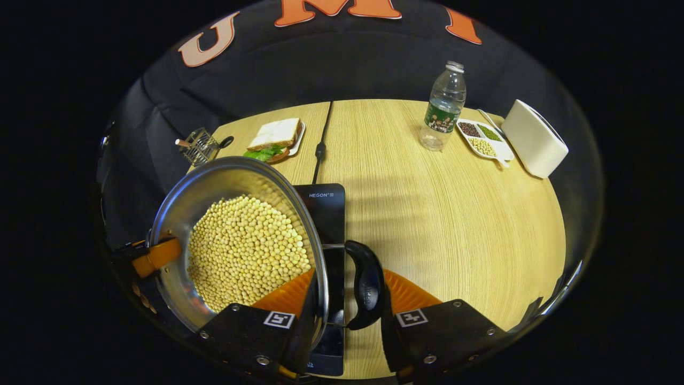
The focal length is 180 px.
Query: which one closer to camera, the surface at [426, 274] or the surface at [302, 269]?
Result: surface at [302, 269]
Query: How much deeper does the surface at [228, 266] sit in the image than the surface at [273, 316] in m?
Result: 0.099
Query: Checking: how far is the surface at [397, 289] from my camera right now in m?
Result: 0.096
Query: Would you say the surface at [318, 129] sits under 0.8 meters away from the camera?
Result: yes
Query: Give an estimate of the distance between the surface at [397, 289] and the surface at [258, 261]. Use m.
Result: 0.146
Query: The surface at [258, 261] is how far from the camera in m?
Result: 0.161
